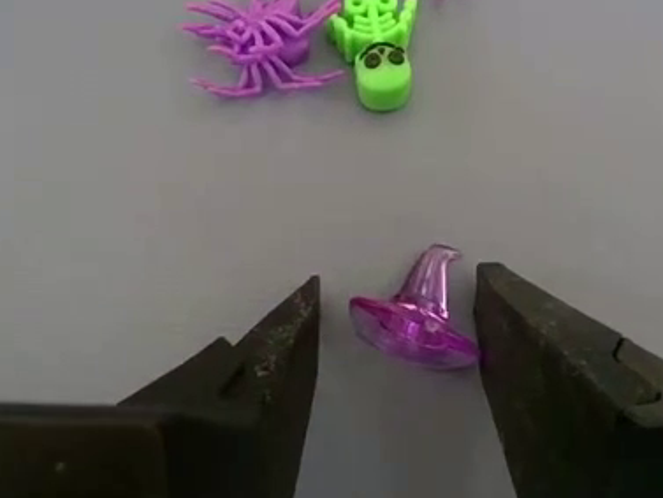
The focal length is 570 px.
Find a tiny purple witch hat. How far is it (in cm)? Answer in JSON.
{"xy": [403, 326], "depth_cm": 10.1}
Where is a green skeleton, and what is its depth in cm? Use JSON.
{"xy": [368, 29], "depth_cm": 11.8}
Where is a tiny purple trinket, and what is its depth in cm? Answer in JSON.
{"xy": [259, 37], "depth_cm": 12.0}
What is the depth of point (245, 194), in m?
0.12
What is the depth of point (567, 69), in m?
0.13
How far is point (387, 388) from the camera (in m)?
0.10
